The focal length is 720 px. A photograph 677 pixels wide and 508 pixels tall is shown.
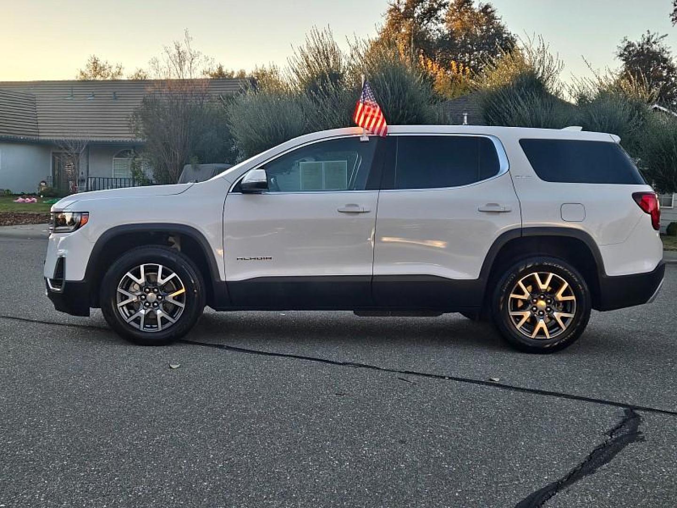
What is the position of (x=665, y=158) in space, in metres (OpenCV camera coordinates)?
(8.93, -2.61, 19.61)

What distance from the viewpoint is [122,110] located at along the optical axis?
36.6m

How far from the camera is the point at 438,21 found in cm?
5906

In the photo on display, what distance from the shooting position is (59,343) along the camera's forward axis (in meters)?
6.36

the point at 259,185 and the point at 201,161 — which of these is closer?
the point at 259,185

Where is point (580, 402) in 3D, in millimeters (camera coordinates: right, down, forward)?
(1609, 987, 4773)

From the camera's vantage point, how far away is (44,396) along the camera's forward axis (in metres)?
4.73

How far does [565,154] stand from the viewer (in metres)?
6.43

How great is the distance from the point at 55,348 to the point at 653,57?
162ft

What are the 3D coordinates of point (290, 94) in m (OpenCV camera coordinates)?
(-1.48, -4.87, 21.98)

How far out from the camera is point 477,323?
303 inches

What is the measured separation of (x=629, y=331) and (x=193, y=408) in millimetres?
4861

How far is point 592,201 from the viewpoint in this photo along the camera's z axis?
623 centimetres

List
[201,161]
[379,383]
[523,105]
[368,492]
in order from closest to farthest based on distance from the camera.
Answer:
[368,492], [379,383], [523,105], [201,161]

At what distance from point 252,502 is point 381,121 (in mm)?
4083

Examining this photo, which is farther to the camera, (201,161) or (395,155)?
(201,161)

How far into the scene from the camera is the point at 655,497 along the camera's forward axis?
3285 millimetres

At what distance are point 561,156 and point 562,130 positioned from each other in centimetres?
30

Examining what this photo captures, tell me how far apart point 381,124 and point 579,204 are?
6.15 feet

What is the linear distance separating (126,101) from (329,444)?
36242 millimetres

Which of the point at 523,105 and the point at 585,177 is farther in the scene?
the point at 523,105

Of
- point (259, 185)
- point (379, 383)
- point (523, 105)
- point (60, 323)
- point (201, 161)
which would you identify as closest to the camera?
point (379, 383)

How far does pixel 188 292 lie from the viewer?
6.16m
